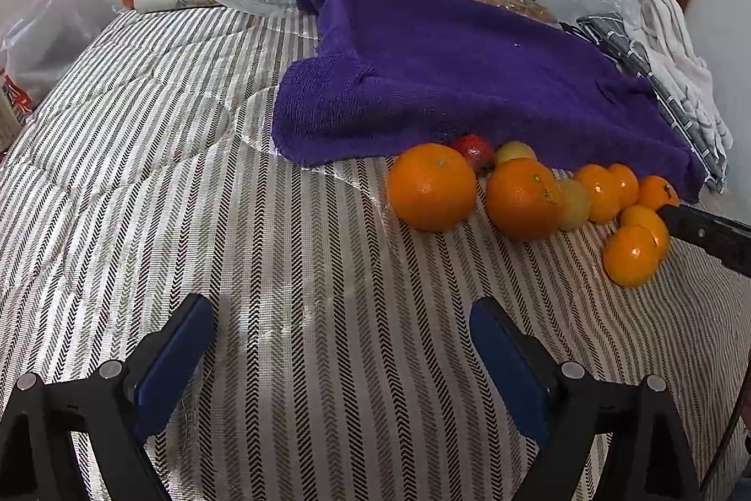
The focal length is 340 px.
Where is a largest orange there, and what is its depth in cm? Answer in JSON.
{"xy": [432, 188], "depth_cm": 13.0}
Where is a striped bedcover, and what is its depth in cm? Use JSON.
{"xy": [137, 176], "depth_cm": 14.8}
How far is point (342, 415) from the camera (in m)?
0.095
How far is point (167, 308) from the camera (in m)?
0.110
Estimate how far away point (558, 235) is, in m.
0.155
